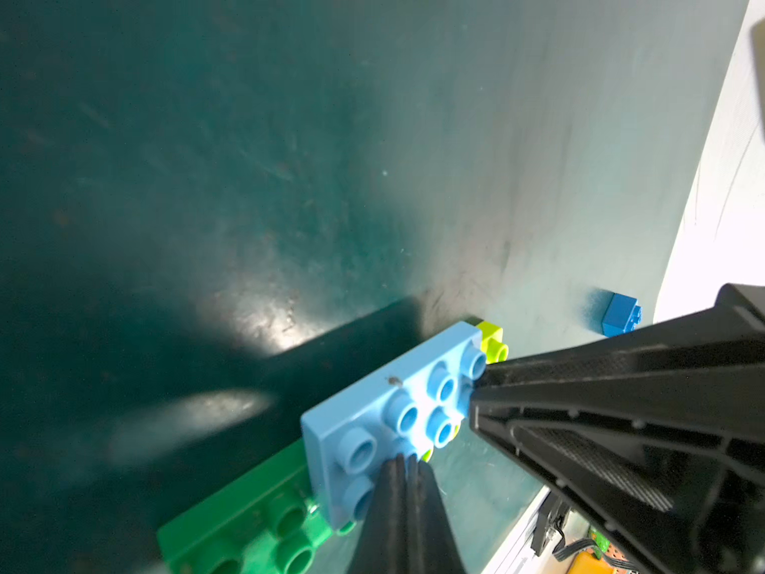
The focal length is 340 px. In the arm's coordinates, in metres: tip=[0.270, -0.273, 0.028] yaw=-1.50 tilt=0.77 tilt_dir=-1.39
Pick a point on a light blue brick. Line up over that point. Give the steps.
Light blue brick: at (389, 415)
Spot straight below the gripper: (362, 438)
Error right in the picture ≈ -0.002 m
Error up in the picture ≈ 0.022 m
Picture right, in the arm's axes = (cos(yaw), sin(yaw)) = (cos(-1.50), sin(-1.50)) = (0.071, -0.997)
Picture up, in the arm's axes = (-sin(yaw), cos(yaw)) = (0.997, 0.071)
Move = error right × picture right + error up × picture up = -0.002 × (0.071, -0.997) + 0.022 × (0.997, 0.071) = (0.022, 0.004) m
Goal = tip + move = (0.270, -0.273) + (0.022, 0.004) = (0.292, -0.269) m
Distance to move = √(0.022² + 0.004²) = 0.022 m
Lined up before the move (within 0.02 m)? 0.022 ≥ 0.02, so no
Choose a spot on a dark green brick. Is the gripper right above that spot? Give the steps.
Dark green brick: at (244, 535)
Spot straight below the gripper: (362, 438)
Error right in the picture ≈ -0.040 m
Error up in the picture ≈ 0.008 m (measured in the arm's xy plane; from this camera angle, the point appears below the landing spot)
Picture right, in the arm's axes = (cos(yaw), sin(yaw)) = (cos(-1.50), sin(-1.50)) = (0.071, -0.997)
Picture up, in the arm's axes = (-sin(yaw), cos(yaw)) = (0.997, 0.071)
Move = error right × picture right + error up × picture up = -0.040 × (0.071, -0.997) + 0.008 × (0.997, 0.071) = (0.005, 0.040) m
Goal = tip + move = (0.270, -0.273) + (0.005, 0.040) = (0.275, -0.233) m
Distance to move = √(0.005² + 0.040²) = 0.040 m
Lined up (within 0.02 m)? 0.040 ≥ 0.02, so no
